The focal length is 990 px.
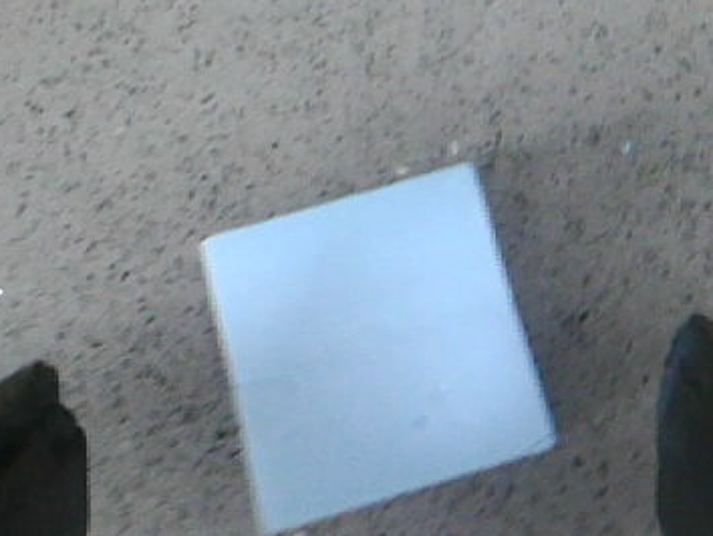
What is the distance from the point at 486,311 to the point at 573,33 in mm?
108

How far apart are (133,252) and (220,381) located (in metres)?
0.043

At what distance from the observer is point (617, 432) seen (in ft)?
0.810

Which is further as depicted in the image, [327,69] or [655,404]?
[327,69]

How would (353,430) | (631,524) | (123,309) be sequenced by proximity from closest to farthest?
(353,430) → (631,524) → (123,309)

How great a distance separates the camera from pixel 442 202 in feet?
0.667

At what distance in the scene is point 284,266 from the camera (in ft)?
0.671

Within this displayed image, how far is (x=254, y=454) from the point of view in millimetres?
198

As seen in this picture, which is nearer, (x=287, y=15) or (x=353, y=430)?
(x=353, y=430)

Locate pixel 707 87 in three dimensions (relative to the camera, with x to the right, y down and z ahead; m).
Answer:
(0.095, -0.049, 0.262)

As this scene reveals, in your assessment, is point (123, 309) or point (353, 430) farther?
point (123, 309)

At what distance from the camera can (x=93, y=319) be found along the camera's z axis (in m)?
0.268

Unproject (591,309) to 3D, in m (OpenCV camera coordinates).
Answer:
(0.061, 0.011, 0.253)

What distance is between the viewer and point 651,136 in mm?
261

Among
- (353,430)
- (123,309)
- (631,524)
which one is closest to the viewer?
(353,430)

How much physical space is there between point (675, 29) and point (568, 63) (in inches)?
1.20

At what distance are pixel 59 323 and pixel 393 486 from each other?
11.8 cm

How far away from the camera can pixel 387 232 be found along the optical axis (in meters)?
0.203

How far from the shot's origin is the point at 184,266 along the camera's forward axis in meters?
0.268

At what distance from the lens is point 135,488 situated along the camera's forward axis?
25.8 cm

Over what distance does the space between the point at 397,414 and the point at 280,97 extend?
0.374 feet

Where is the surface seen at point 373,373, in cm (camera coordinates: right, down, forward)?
(0.3, 2.1, 19.8)

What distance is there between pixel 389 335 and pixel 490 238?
2.8 cm
